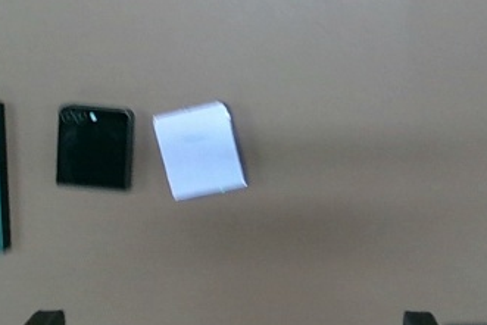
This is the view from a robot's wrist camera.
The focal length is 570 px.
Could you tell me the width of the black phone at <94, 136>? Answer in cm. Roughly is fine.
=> about 7 centimetres
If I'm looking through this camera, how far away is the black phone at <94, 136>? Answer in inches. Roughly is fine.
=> about 22 inches
